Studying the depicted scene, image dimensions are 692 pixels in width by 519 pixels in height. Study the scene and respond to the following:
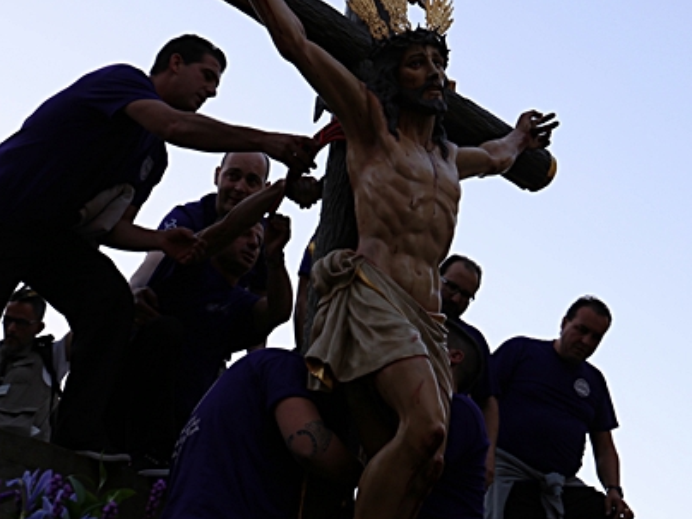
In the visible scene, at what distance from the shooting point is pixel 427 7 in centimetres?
602

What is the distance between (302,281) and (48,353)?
5.29ft

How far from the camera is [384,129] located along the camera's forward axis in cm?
534

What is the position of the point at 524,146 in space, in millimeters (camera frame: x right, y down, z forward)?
(822, -520, 6431)

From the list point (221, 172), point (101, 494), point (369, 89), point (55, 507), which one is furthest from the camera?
point (221, 172)

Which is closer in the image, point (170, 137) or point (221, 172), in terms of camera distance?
point (170, 137)

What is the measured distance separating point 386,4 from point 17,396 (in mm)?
2475

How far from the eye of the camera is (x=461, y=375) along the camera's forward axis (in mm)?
6398

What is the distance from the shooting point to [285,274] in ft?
20.3

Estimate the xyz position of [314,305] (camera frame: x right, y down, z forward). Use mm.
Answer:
(-120, 176, 5388)

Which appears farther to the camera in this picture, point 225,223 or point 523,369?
point 523,369

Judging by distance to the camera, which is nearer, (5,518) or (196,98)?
(5,518)

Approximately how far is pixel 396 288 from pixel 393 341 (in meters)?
0.29

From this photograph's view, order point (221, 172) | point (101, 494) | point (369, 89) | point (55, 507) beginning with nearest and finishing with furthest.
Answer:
point (55, 507) < point (101, 494) < point (369, 89) < point (221, 172)

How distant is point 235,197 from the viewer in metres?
6.49

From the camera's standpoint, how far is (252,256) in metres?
6.33

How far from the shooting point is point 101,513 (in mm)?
3782

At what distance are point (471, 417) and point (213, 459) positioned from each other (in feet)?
3.19

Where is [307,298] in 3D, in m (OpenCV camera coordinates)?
(-0.15, 0.15, 5.54)

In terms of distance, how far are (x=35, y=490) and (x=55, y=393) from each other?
297cm

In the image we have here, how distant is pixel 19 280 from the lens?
18.4 ft

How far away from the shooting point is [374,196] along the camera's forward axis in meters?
5.18

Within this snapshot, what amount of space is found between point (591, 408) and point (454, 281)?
3.74ft
